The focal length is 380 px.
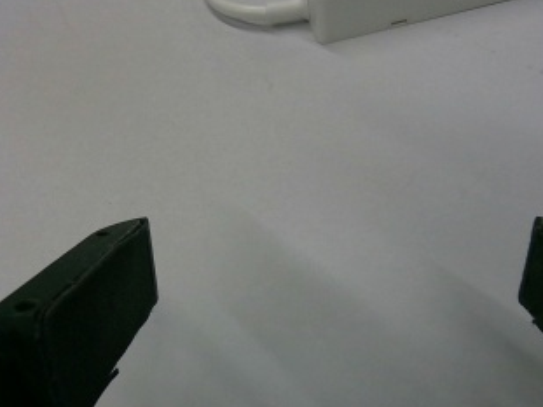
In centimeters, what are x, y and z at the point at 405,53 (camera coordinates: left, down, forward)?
(-6.3, -7.0, 17.2)

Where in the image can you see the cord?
(250, 9)

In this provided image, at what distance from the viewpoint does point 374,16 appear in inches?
6.94

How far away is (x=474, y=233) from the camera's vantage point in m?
0.121

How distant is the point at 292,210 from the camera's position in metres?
0.137

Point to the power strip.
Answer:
(404, 13)

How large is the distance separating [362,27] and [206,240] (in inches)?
4.97

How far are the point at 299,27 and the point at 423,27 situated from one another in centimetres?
6.2

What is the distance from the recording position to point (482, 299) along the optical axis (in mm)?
109

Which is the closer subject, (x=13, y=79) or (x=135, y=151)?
(x=135, y=151)

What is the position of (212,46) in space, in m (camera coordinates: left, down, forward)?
(0.030, -0.080, 0.196)

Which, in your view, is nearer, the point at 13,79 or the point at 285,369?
the point at 285,369

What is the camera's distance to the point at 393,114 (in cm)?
15.4

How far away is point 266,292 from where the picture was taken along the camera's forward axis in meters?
0.122

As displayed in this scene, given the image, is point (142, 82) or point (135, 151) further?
point (142, 82)

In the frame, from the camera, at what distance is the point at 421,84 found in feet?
0.525

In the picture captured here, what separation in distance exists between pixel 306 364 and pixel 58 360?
0.067 meters

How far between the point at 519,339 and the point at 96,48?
0.232 meters

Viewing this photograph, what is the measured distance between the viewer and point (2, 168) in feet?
0.563
